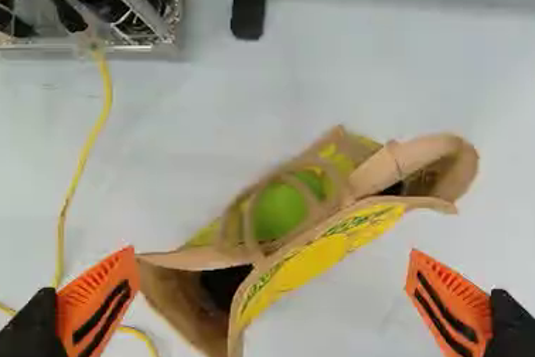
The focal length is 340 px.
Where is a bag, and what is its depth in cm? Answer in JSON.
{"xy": [333, 199], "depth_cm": 45.4}
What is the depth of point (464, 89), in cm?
69.2
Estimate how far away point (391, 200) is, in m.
0.421
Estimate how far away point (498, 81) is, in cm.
68.7
